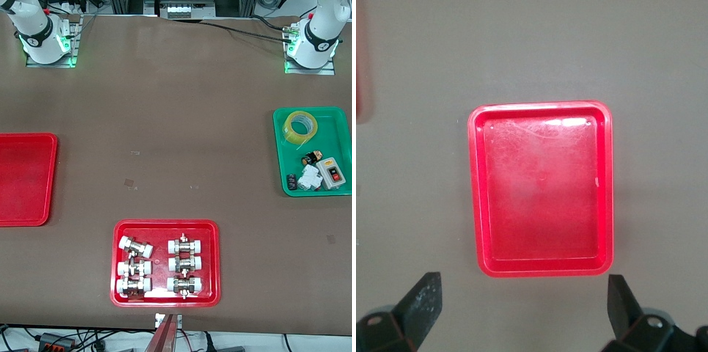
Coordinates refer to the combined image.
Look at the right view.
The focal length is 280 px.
Q: Find the distance between the brown bench at pixel x=692, y=88 and the camera. Answer in mm.
A: Around 521 millimeters.
Q: need distance the brown bench at pixel x=692, y=88 to the shallow red tray at pixel x=477, y=220
Answer in mm.
A: Estimated: 482 millimeters.
Q: What's the distance to the shallow red tray at pixel x=477, y=220 from the camera position in mm?
A: The shallow red tray at pixel x=477, y=220 sits about 558 millimeters away.
